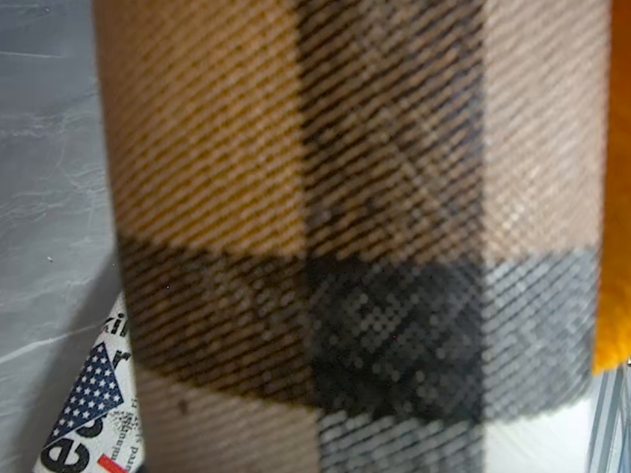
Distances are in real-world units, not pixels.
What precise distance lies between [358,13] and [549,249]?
0.113 ft

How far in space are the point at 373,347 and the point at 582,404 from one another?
0.033 metres

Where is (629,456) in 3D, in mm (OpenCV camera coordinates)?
(242, 156, 390)

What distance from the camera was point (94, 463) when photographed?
0.236m

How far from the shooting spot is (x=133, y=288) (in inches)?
2.91

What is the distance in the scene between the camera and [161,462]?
79 millimetres

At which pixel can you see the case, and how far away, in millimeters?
[358,113], 55 millimeters

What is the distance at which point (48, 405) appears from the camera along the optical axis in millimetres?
266

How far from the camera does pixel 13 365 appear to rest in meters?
0.264

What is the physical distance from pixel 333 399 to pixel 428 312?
0.053 ft

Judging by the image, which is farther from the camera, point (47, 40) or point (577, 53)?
point (47, 40)

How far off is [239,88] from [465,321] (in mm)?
37

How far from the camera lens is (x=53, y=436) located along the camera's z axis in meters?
0.239

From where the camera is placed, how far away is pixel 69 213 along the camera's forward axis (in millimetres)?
287

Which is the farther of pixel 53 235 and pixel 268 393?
pixel 53 235

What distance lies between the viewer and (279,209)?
0.203 ft

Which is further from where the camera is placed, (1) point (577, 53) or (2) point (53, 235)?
(2) point (53, 235)

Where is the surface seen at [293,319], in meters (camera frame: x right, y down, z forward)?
(-0.002, 0.009, 0.065)
